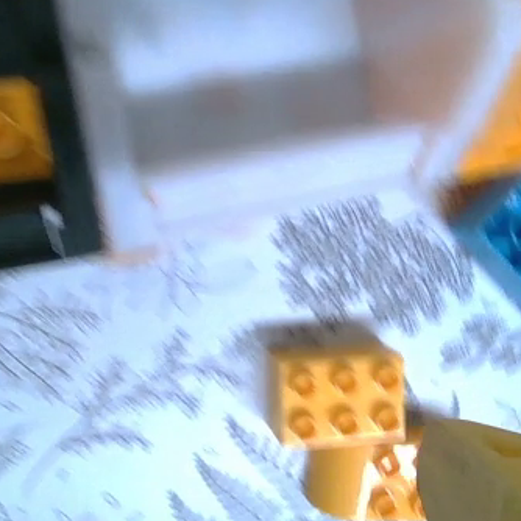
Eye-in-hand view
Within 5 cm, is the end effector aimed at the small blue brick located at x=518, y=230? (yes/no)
No.
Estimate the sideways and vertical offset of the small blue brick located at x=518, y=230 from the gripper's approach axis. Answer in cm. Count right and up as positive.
(12.7, -2.9)
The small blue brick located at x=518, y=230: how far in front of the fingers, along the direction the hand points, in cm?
13.7
